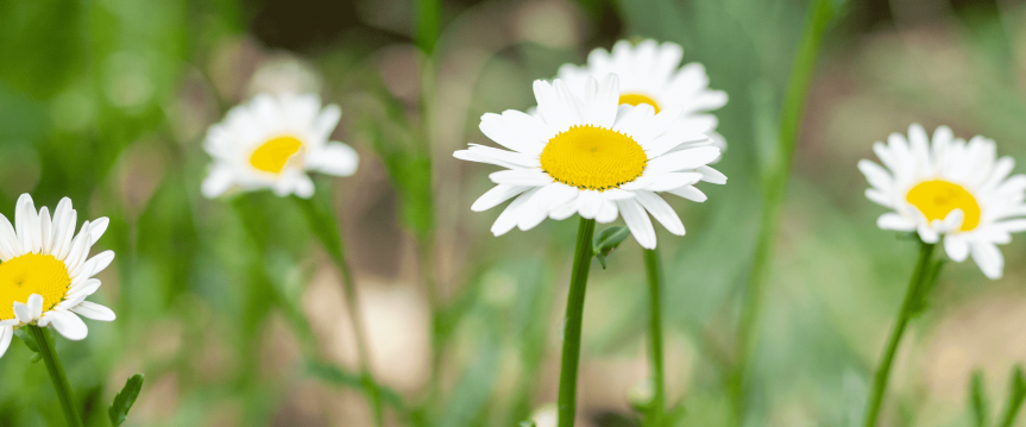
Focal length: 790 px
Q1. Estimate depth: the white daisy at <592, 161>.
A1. 12.7 centimeters

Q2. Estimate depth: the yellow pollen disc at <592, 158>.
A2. 12.8 centimeters

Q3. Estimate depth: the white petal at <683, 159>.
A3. 12.9 centimeters

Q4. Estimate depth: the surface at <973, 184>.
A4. 16.9 centimeters

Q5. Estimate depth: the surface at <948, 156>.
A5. 17.3 centimeters

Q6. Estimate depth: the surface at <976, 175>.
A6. 16.9 centimeters

